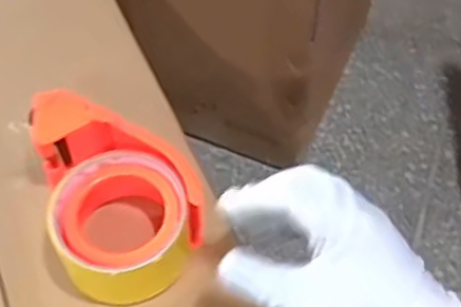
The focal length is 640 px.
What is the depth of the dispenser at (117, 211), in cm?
43.2
